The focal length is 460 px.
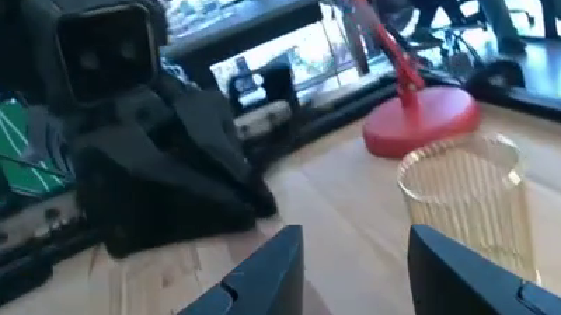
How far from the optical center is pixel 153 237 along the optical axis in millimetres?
194

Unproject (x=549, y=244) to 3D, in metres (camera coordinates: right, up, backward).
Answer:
(0.203, -0.066, -0.324)

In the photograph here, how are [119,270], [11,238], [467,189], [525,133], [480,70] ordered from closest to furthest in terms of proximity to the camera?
1. [11,238]
2. [467,189]
3. [525,133]
4. [119,270]
5. [480,70]

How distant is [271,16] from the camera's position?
1062 mm

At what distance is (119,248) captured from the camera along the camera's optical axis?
0.193 metres

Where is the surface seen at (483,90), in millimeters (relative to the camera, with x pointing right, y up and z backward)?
(270, 90, -584)

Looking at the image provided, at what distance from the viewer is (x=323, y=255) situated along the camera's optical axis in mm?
420

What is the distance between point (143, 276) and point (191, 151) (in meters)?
0.343

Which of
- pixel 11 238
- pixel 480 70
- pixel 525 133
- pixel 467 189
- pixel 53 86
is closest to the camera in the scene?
pixel 11 238

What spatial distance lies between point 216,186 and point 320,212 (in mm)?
329

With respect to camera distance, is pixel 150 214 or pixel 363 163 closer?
pixel 150 214

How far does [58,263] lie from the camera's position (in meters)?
0.606

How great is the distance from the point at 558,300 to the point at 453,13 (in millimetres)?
3486

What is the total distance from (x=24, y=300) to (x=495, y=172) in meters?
0.536

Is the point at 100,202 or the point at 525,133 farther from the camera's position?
the point at 525,133

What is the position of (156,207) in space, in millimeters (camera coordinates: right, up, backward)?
(-50, -21, -188)

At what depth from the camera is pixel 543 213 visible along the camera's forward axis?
1.172ft

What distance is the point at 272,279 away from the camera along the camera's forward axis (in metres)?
0.075

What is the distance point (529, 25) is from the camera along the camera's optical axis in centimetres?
336.2

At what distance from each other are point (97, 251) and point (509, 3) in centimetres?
372.0

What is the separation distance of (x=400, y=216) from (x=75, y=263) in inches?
16.28

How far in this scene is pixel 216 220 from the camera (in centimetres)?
17.0

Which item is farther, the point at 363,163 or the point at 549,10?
the point at 549,10
